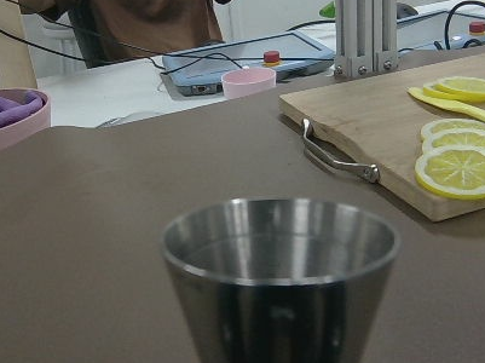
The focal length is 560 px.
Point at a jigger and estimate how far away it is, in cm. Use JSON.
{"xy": [244, 258], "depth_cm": 21.3}
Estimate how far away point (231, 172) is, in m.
0.44
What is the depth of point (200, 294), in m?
0.17
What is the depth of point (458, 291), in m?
0.29
